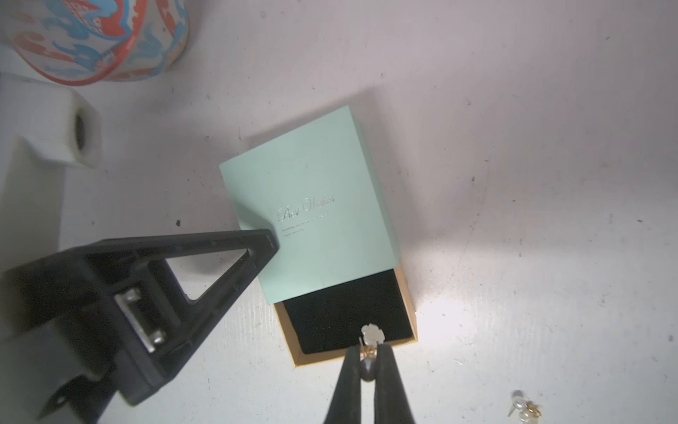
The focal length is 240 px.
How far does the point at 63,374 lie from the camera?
8.9cm

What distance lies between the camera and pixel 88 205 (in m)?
0.216

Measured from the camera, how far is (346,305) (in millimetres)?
170

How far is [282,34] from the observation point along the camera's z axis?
0.544 feet

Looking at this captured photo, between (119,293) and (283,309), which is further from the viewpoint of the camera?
(283,309)

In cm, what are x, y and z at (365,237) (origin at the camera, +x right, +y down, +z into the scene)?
(1.3, 1.2, 13.9)

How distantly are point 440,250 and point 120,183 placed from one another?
0.269 meters

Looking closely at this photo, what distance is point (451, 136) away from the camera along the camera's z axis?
0.152 meters

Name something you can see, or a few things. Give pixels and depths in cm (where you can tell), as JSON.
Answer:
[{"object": "flower earring", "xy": [372, 333]}, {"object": "mint sleeve", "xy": [311, 201], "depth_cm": 14.4}, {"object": "open drawer", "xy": [330, 312], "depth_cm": 17.3}]

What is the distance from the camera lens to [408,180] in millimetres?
161

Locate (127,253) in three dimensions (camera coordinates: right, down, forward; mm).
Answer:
(-98, 16, 107)

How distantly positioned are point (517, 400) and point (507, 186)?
5.31 inches

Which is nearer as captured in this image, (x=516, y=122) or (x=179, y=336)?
(x=179, y=336)

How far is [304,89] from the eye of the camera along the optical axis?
0.167 m

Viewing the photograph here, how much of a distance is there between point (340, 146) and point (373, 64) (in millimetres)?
62

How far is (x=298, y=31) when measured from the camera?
6.43 inches

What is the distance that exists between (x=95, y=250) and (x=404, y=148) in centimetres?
16.6

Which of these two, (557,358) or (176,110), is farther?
(176,110)
